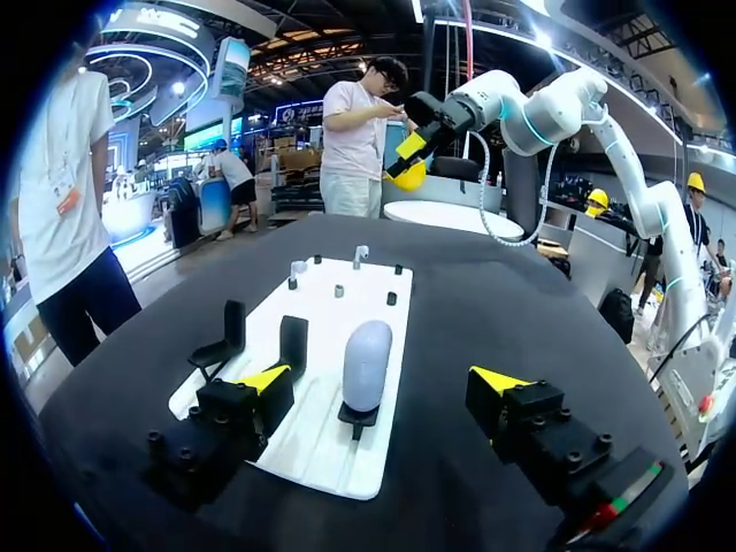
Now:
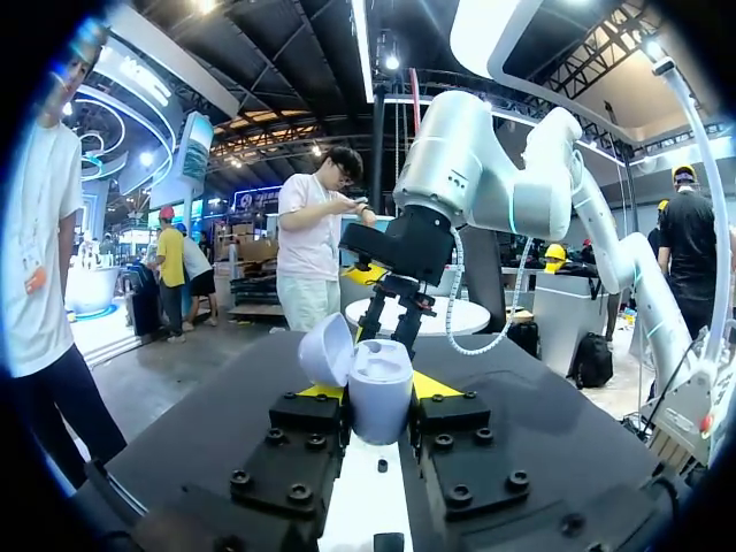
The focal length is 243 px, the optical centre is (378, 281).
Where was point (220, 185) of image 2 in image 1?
[260, 103]
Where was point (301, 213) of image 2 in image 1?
[346, 115]
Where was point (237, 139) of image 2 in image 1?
[276, 58]
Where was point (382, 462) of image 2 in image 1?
[392, 294]
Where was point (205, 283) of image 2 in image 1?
[246, 192]
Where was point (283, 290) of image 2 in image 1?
[326, 186]
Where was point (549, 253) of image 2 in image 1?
[592, 196]
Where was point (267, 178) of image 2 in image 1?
[310, 93]
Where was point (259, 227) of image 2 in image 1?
[302, 139]
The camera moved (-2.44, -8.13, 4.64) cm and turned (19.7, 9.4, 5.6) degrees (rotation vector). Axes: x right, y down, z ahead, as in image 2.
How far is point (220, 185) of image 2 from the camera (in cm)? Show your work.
Match in image 1: (260, 103)
Lens distortion: too large to triangulate
Depth by eye: about 518.8 cm
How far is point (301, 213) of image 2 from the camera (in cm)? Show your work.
Match in image 1: (346, 115)
Lens distortion: too large to triangulate
Depth by eye: about 100.4 cm
